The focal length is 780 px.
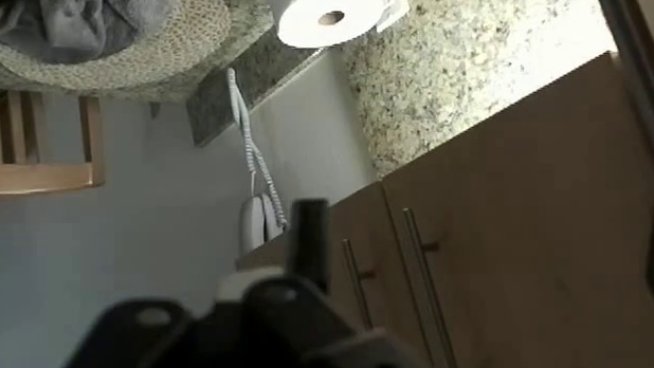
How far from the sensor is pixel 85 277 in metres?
1.973

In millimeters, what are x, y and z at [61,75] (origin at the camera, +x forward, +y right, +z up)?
(1355, -456, 188)

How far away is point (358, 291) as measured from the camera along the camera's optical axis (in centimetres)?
77.8

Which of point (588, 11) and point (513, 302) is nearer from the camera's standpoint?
point (513, 302)

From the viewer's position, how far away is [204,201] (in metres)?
1.586

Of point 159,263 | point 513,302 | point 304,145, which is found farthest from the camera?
point 159,263

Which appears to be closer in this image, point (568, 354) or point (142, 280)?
point (568, 354)

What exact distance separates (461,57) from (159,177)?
0.861 metres

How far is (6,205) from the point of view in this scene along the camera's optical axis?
233.6 centimetres

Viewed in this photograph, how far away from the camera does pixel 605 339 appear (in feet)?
1.963

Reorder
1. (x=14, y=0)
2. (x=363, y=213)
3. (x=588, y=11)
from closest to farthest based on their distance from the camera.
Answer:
(x=363, y=213), (x=588, y=11), (x=14, y=0)

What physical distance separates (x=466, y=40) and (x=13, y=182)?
975 millimetres

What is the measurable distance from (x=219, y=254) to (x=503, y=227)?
0.960 metres

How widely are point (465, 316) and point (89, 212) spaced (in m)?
1.441

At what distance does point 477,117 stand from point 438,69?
100 mm

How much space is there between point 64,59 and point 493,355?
32.58 inches

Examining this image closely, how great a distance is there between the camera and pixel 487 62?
1.048m

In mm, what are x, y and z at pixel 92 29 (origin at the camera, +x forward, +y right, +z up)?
(1132, -338, 225)

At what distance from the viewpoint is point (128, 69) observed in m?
1.400

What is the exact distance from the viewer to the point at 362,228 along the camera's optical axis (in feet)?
2.612

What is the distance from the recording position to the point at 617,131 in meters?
0.592

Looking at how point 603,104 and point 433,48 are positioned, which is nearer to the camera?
point 603,104

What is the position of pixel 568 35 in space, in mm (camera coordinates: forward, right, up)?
(960, 304, 187)
